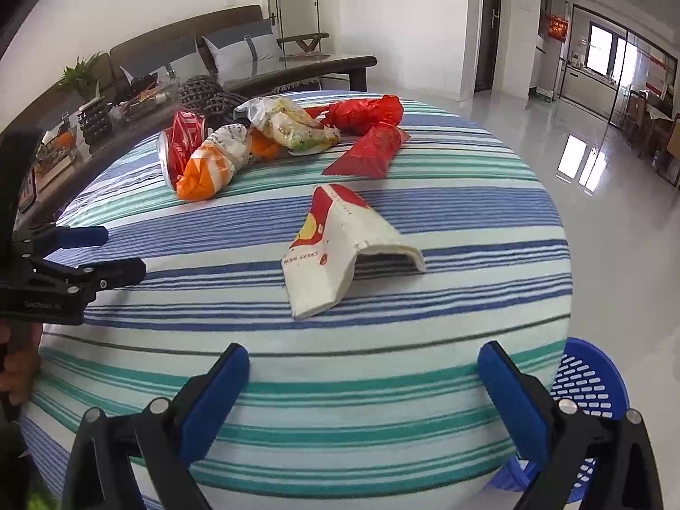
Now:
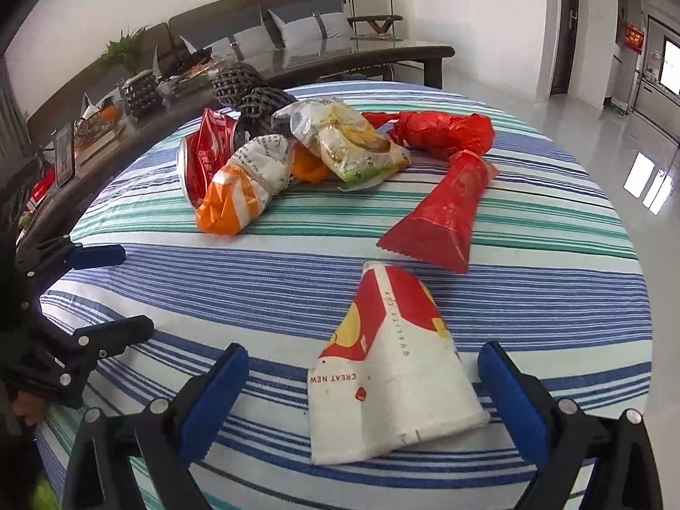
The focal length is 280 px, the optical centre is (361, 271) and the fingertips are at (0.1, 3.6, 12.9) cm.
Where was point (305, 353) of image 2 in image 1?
[278, 252]
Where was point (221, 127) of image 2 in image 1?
[191, 124]
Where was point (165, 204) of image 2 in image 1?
[139, 196]
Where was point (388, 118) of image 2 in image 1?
[321, 110]
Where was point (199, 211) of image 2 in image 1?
[180, 183]
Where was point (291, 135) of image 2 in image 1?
[249, 123]
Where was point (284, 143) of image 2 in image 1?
[244, 129]
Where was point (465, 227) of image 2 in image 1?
[384, 160]
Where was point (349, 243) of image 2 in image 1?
[302, 188]
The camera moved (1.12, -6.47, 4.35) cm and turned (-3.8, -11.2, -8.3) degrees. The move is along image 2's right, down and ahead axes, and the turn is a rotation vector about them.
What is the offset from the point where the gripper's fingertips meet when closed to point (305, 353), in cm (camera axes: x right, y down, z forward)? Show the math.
Same point in image 1: (278, 252)
Lens distortion: small
With the camera's turn undone = (278, 252) rotated by (3.8, 11.2, 8.3) degrees = (339, 227)
Disparity in y = 227 - 353 = -126 px
Pixels from centre = 227 - 271 = -44 px
Depth = (focal length * move down - pixels from centre * move ahead) / disparity = (280 * (-6.47) - (-44) * 4.35) / (-126) = (-1811.6 - (-191.4)) / (-126) = -1620.2 / (-126) = 12.9 cm
Right of the camera ≈ -2.7 cm
Down from the camera ≈ 4.0 cm
From the fingertips = (right, down, depth) - fingertips = (-2.7, 4.0, 12.9) - (0.1, 3.6, 12.9) = (-2.8, 0.4, 0.0) cm
Between the fingers? maybe
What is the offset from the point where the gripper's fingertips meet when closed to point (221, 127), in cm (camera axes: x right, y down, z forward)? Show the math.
Same point in image 1: (191, 124)
Lens distortion: too large to triangulate
Depth by eye ≈ 17.5 cm
Right of the camera ≈ -10.7 cm
Down from the camera ≈ -11.1 cm
From the fingertips = (right, down, depth) - fingertips = (-10.7, -11.1, 17.5) - (0.1, 3.6, 12.9) = (-10.8, -14.7, 4.6) cm
Between the fingers? no
